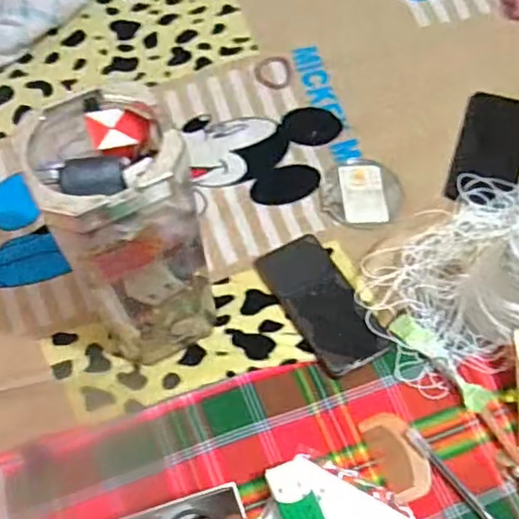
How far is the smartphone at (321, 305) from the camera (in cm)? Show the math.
Opposite edges: (282, 246), (363, 366)
Real size across the line of sight ≈ 15.6 cm
Apparent size = √((363 - 282)² + (366 - 246)²) = 145 px
Focal length ≈ 600 px
Distance from the camera = focal length × real size / apparent size = 600 × 15.6 / 145 = 64.6 cm
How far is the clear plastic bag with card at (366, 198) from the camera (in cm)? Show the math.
Opposite edges: (319, 193), (403, 193)
Real size across the line of sight ≈ 9.8 cm
Apparent size = 403 - 319 = 84 px
Distance from the camera = focal length × real size / apparent size = 600 × 9.8 / 84 = 70.0 cm
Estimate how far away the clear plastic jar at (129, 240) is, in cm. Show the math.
Opposite edges: (72, 97), (185, 348)
Real size across the line of sight ≈ 24.6 cm
Apparent size = √((185 - 72)² + (348 - 97)²) = 275 px
Distance from the camera = focal length × real size / apparent size = 600 × 24.6 / 275 = 53.7 cm
